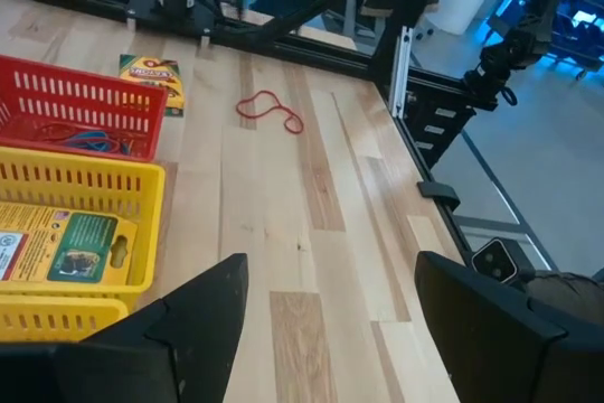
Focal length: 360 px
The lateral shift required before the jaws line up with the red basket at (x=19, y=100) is 284 mm left.
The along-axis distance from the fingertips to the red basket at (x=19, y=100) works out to 259 mm.
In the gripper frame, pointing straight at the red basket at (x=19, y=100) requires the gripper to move up.
